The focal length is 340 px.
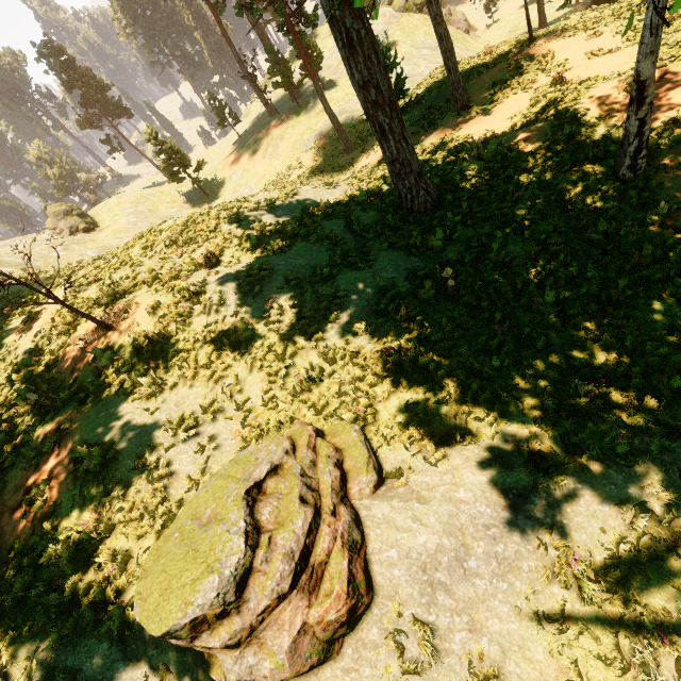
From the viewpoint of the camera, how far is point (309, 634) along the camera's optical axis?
4.08 metres

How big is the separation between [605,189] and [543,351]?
227 inches

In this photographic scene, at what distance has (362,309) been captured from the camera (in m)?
9.02

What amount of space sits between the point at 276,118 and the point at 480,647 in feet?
160

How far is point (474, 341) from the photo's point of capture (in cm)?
731

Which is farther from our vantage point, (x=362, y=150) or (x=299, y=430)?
(x=362, y=150)

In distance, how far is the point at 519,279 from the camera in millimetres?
8227

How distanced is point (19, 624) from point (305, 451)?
535 cm

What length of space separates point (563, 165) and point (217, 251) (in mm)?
11324

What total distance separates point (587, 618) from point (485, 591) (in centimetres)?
135

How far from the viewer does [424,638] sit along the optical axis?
456cm

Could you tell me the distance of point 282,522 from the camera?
177 inches

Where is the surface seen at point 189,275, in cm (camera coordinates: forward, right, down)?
(1109, -491, -213)

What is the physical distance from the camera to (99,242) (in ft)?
115

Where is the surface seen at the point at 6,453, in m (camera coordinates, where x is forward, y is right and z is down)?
(8.42, -8.25, 2.80)

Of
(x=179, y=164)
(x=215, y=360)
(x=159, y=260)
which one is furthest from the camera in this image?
(x=179, y=164)

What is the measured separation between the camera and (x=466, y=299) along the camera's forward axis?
828cm

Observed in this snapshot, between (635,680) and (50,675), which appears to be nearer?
(635,680)

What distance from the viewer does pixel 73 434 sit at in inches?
310

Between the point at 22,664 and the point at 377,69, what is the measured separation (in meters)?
13.3

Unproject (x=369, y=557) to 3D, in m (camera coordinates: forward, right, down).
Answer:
(4.86, 0.42, 3.09)

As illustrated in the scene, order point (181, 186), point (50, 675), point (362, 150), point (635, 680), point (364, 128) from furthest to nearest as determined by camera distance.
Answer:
point (181, 186) > point (364, 128) > point (362, 150) > point (50, 675) > point (635, 680)

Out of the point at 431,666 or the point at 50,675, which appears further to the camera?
the point at 50,675
